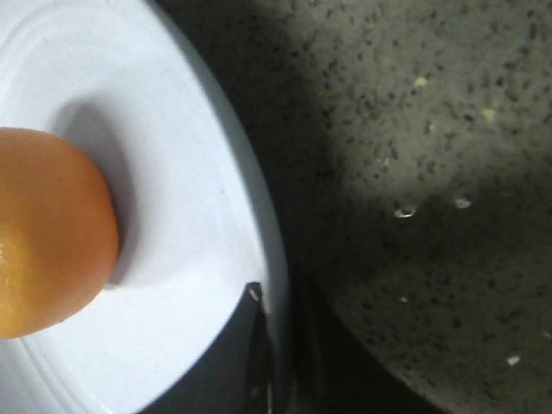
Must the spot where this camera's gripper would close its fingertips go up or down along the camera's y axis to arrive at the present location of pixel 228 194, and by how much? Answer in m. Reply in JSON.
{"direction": "up", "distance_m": 0.033}

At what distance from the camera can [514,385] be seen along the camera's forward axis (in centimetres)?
10.2

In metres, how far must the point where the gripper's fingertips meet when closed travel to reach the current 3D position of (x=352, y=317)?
0.02

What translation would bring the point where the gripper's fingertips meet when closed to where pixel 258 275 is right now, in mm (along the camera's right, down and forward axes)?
(-7, -8, 11)

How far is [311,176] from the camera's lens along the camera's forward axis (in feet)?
0.41

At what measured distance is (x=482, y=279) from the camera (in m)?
0.10

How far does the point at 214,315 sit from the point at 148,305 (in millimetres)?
34

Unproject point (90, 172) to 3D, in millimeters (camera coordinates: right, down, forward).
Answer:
(-65, -9, 151)

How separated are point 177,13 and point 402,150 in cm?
8.8

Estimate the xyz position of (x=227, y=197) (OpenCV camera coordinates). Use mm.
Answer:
(-14, 0, 129)

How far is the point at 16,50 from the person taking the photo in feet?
0.56

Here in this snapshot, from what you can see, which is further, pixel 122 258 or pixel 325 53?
pixel 122 258

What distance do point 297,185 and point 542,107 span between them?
0.06 metres

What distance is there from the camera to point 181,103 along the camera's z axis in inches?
5.16

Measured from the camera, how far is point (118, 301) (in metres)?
0.17

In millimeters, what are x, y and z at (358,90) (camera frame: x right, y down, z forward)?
(22, -28, 112)

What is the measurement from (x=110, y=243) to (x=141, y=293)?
0.080 feet

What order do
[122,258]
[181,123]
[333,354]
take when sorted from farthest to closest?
[122,258] → [181,123] → [333,354]

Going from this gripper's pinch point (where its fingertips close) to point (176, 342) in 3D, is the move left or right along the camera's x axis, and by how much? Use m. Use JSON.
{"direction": "left", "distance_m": 0.039}

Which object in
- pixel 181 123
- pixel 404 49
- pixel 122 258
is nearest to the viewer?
pixel 404 49

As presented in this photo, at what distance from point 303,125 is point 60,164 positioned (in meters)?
0.08

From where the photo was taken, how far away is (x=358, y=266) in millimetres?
120

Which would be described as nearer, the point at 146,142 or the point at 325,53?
the point at 325,53

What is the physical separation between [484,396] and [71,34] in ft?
0.55

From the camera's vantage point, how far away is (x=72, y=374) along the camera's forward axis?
0.687 ft

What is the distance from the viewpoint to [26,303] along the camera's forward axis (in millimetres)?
132

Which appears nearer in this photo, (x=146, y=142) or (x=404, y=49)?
(x=404, y=49)
